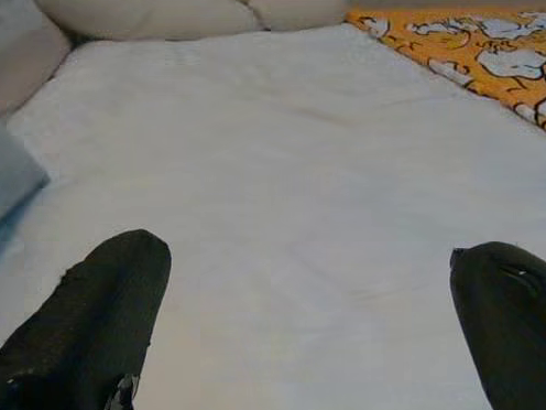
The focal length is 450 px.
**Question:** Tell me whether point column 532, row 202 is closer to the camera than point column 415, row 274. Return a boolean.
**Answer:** False

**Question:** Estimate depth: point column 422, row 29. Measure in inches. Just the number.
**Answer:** 40.8

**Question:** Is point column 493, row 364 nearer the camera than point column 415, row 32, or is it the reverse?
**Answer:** point column 493, row 364

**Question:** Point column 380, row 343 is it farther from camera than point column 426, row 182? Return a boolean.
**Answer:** False

